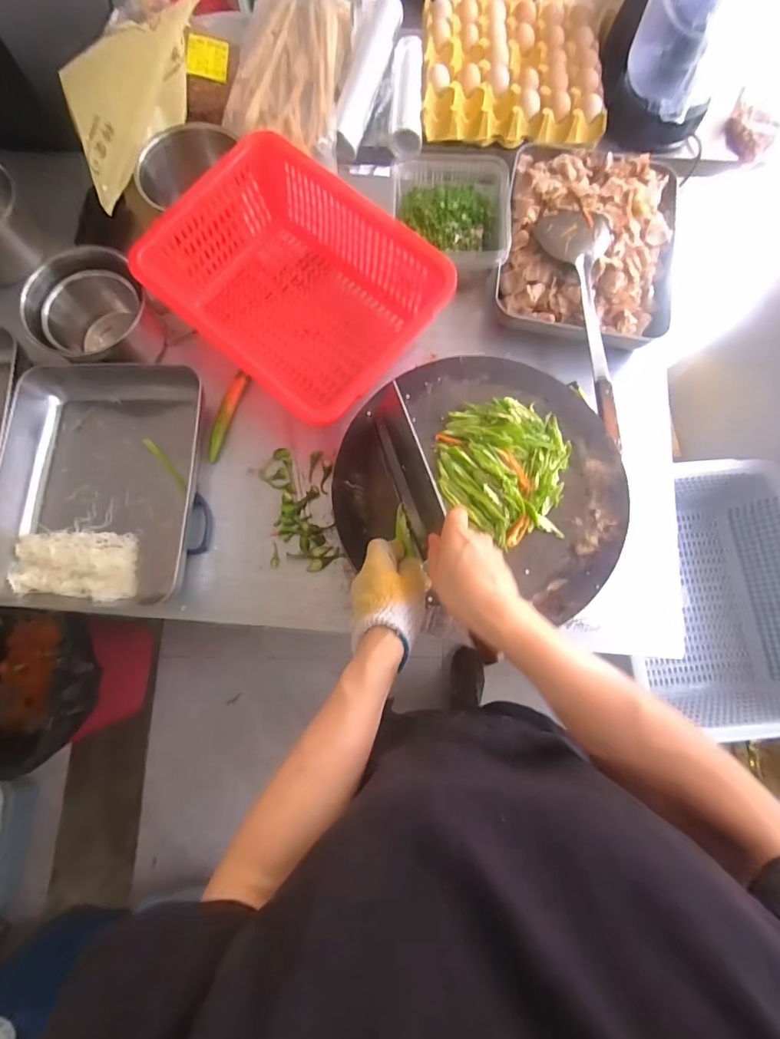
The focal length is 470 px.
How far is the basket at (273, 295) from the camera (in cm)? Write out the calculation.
Edge pixels: (193, 185), (399, 359)
True size ≈ 34.7 cm
Size in the image = √((399 - 193)² + (359 - 185)²) = 270 px
Distance from the camera = focal length · true size / size in the image = 470 · 34.7 / 270 = 60.4 cm
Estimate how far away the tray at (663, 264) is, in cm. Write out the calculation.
Edge pixels: (574, 151), (574, 342)
True size ≈ 26.7 cm
Size in the image = 342 - 151 = 191 px
Distance from the camera = focal length · true size / size in the image = 470 · 26.7 / 191 = 65.7 cm
